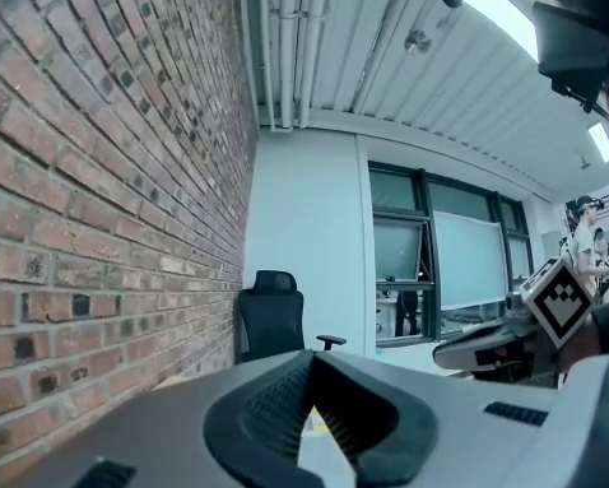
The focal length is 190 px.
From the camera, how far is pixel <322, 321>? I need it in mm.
1505 mm
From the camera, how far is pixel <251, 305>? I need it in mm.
1246 mm
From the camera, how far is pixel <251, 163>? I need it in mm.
1665 mm
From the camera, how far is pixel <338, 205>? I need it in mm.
1769 mm
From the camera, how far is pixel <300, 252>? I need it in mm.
1625 mm
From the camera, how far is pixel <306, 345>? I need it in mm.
1440 mm
